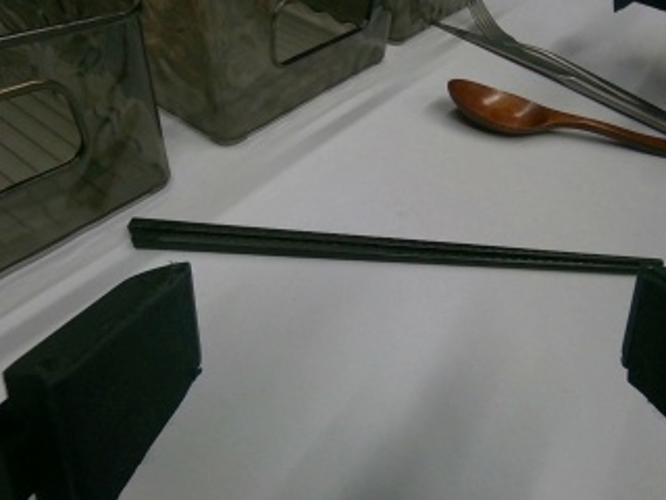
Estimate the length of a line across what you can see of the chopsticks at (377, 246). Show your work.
True size ≈ 24.3 cm
Edges: (129, 233), (663, 261)
Apparent size = √((663 - 129)² + (261 - 233)²) = 535 px
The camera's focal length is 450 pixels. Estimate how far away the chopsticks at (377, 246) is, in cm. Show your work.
Depth = focal length × true size / apparent size = 450 × 24.3 / 535 = 20.4 cm
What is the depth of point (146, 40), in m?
0.213
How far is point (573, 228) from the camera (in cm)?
22.8
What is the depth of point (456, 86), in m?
0.269
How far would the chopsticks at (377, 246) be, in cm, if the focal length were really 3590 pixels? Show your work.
Depth = focal length × true size / apparent size = 3590 × 24.3 / 535 = 163.1 cm
